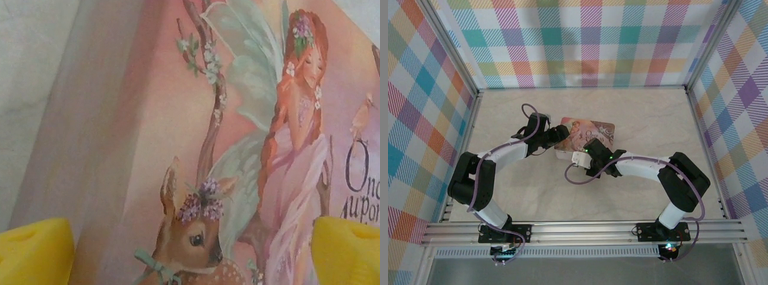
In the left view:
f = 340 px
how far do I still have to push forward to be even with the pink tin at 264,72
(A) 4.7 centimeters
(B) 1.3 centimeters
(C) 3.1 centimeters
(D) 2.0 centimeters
A

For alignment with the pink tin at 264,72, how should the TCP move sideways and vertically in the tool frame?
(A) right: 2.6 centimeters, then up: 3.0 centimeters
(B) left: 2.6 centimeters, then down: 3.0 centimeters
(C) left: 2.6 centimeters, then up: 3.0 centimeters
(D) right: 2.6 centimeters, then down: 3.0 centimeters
A

